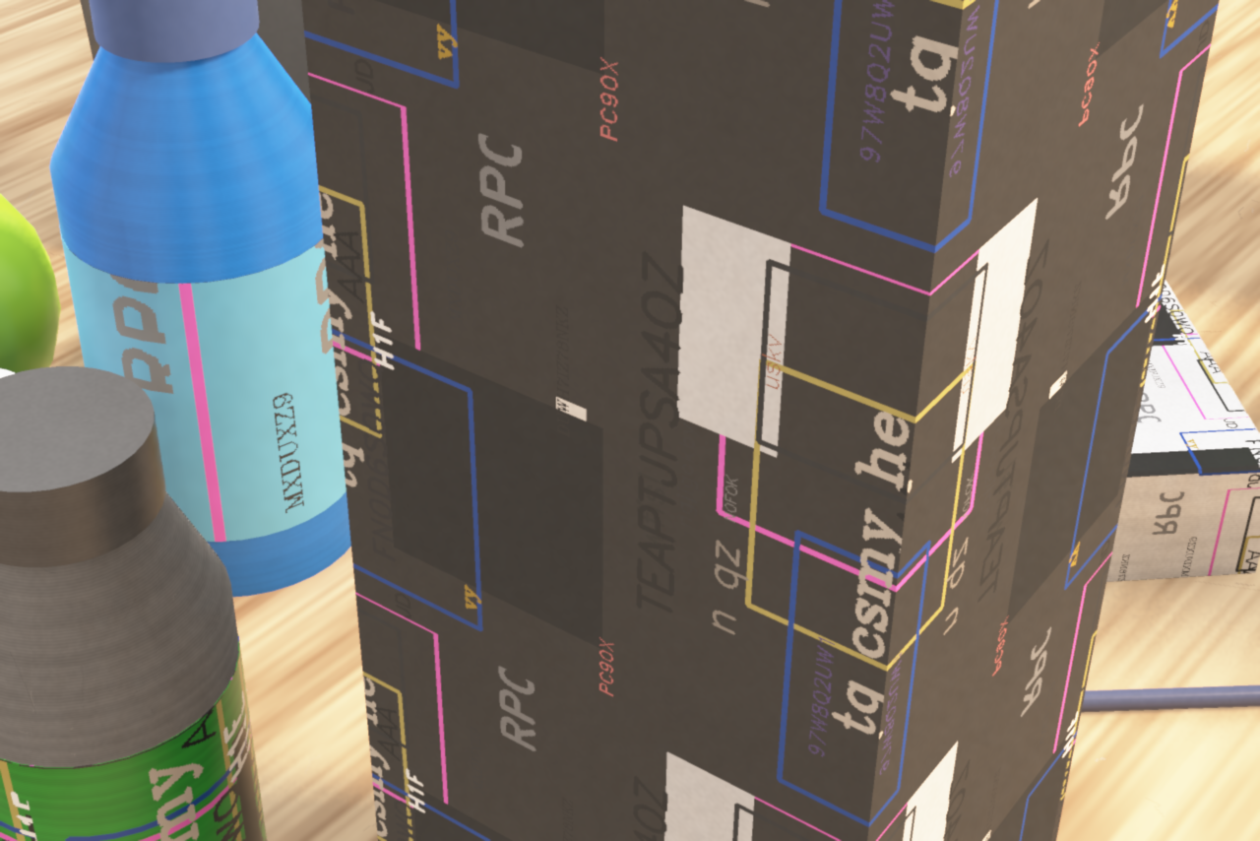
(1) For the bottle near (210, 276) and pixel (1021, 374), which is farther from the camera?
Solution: the bottle near (210, 276)
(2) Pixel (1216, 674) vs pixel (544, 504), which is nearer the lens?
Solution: pixel (544, 504)
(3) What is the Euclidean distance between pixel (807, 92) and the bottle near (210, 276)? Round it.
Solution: 21 cm
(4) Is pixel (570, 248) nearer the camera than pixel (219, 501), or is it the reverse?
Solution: pixel (570, 248)
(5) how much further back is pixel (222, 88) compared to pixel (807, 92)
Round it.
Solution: 18 cm
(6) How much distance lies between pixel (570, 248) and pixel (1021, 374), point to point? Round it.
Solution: 5 cm
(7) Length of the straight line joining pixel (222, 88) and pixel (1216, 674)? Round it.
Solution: 22 cm
